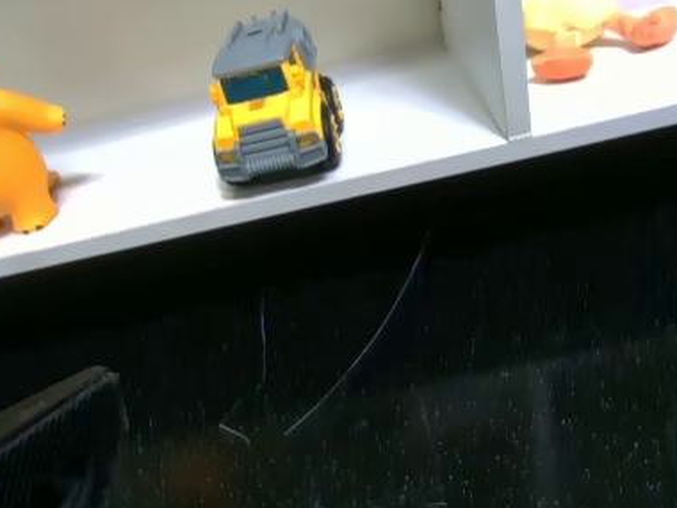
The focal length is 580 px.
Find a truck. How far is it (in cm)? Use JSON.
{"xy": [273, 100], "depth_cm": 28.9}
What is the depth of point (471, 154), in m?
0.298
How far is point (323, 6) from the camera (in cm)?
43.7
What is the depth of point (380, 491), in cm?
25.2
